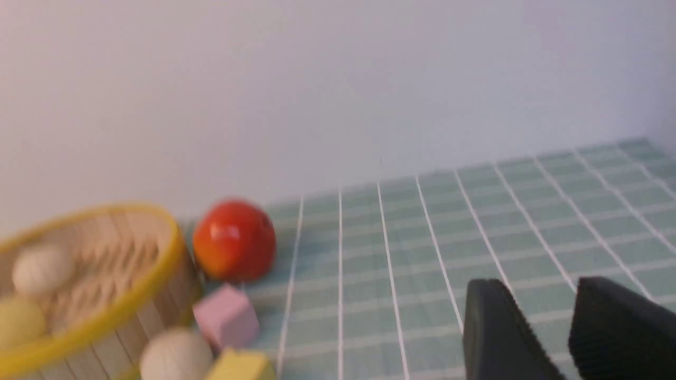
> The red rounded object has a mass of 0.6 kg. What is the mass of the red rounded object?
0.6 kg
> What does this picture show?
A blurry view of a round, tan and yellow basket holding pale rounded items, with a red ball-like object, a pink block, a yellow block and an off-white rounded item beside it, and dark gripper fingers at the lower right.
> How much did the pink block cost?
The photo can't tell us its price.
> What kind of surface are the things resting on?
They are on a grey-green surface marked with a grid of pale lines.
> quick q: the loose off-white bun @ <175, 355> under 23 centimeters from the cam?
no
